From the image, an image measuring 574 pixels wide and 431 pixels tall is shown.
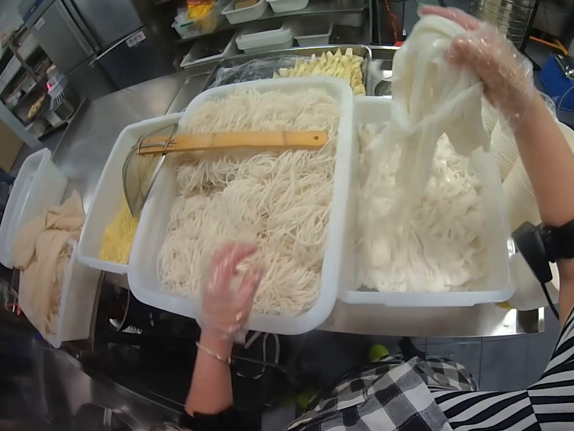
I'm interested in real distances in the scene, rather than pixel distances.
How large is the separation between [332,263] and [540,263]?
28.8cm

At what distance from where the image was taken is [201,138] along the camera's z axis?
0.54 meters

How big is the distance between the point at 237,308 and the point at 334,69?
31.11 inches

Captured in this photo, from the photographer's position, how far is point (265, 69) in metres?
0.93

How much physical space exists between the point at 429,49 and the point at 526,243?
22.5 centimetres

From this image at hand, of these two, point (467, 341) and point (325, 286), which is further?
point (467, 341)

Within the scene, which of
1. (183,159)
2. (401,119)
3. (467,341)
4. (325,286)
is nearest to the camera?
(401,119)

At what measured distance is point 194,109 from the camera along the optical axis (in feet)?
2.11

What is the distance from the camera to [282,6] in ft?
5.06

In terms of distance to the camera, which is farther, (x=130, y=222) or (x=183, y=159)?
(x=130, y=222)

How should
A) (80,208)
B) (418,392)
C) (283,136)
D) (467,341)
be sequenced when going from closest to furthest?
(418,392), (283,136), (80,208), (467,341)

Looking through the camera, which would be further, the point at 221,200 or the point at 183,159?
the point at 183,159

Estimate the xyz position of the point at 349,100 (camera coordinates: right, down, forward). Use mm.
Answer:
(123, -242, 544)

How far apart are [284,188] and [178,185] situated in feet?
0.89

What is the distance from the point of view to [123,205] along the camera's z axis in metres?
0.71

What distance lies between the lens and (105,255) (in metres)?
0.68

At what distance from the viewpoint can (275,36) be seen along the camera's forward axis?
1697 mm

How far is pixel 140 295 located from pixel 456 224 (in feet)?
2.03

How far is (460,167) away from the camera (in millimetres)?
498

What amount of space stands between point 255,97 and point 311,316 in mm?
494

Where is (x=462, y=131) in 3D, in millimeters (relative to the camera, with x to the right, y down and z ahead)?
(184, -93, 248)

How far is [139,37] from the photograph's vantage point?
1.51m

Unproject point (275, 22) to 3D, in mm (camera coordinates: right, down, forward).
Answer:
(-144, -1353, 1649)
